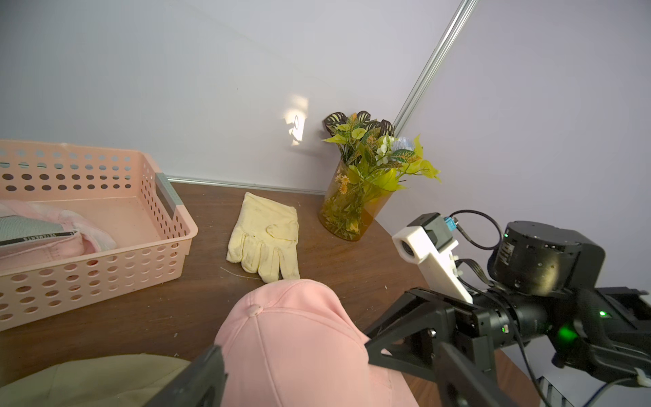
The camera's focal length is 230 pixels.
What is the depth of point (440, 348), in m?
0.09
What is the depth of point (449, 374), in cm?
8.0
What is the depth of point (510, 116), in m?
0.56
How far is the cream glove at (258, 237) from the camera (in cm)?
44.9
